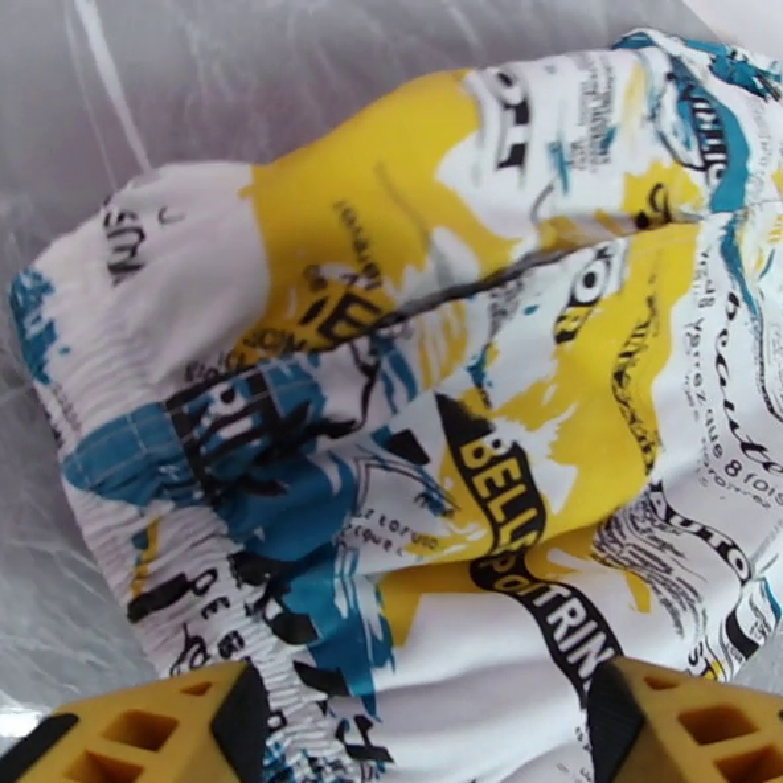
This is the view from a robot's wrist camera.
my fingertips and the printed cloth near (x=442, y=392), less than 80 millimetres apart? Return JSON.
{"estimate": true}
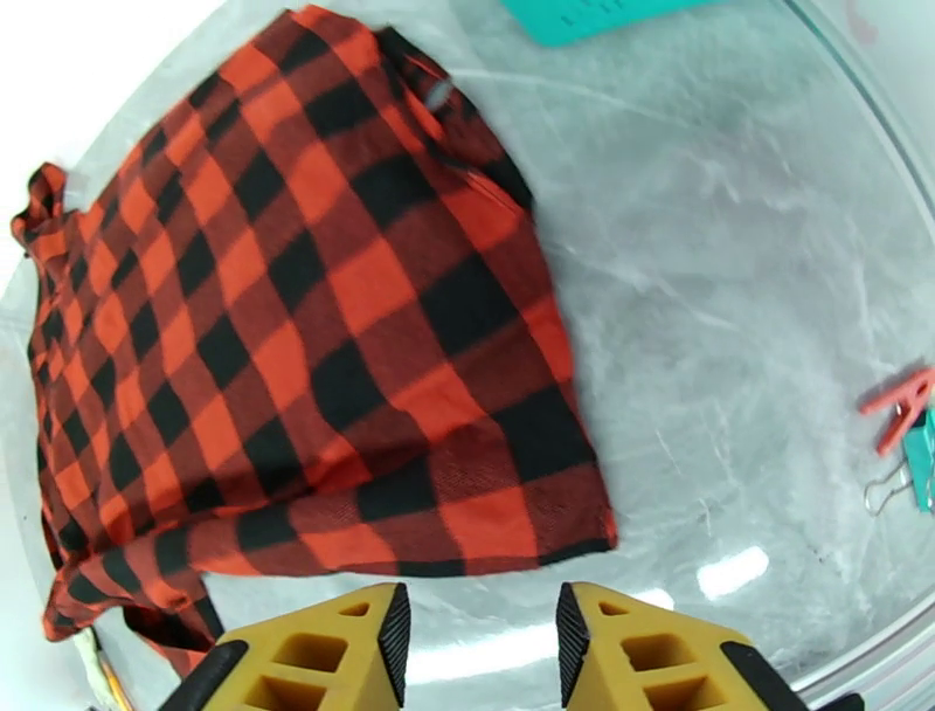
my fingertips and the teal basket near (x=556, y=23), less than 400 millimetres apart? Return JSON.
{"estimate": true}
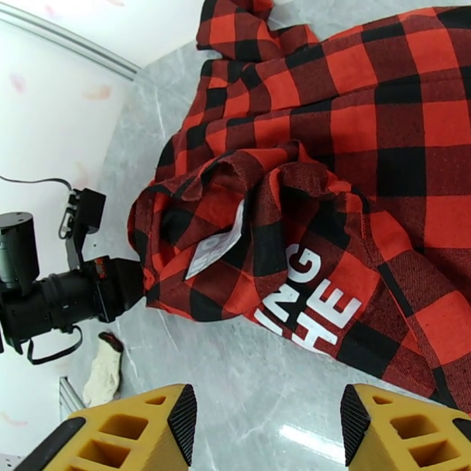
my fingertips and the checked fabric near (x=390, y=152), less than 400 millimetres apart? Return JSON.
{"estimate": true}
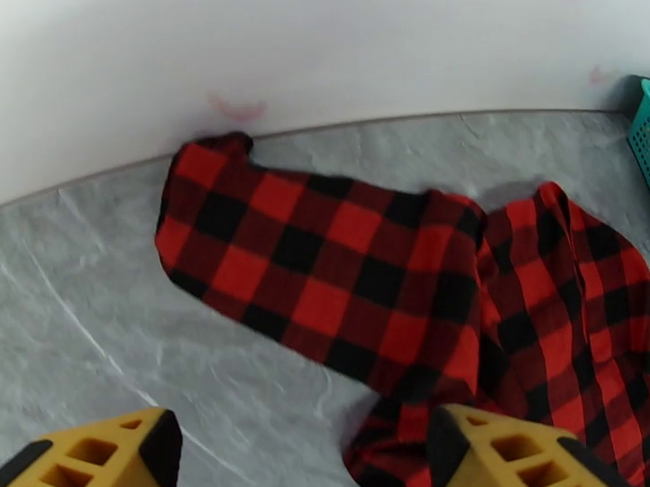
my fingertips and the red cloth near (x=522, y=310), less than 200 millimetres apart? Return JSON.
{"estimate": false}
